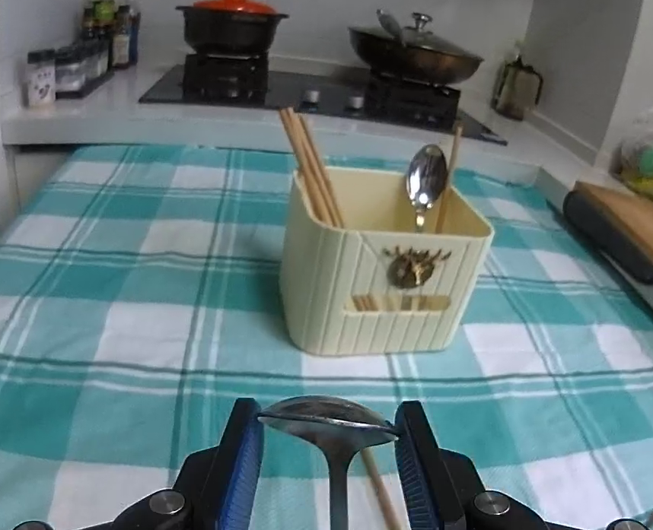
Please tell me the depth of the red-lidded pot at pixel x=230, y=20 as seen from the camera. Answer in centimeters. Roughly 85.4 cm from the viewpoint.
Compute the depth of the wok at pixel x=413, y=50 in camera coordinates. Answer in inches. Close to 34.8 in.
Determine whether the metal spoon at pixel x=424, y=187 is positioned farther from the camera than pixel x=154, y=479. yes
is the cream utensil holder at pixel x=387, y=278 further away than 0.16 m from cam yes
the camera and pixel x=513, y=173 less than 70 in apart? yes
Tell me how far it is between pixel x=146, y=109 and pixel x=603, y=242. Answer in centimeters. I'd say 80.3 cm.
